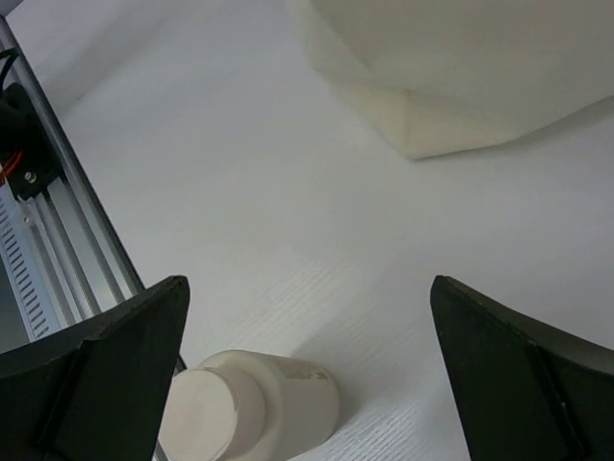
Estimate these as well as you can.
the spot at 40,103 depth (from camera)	58.9 cm
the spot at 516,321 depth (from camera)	9.9 cm
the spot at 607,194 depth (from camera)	32.4 cm
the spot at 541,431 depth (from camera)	7.7 cm
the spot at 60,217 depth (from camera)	51.2 cm
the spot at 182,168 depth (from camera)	47.3 cm
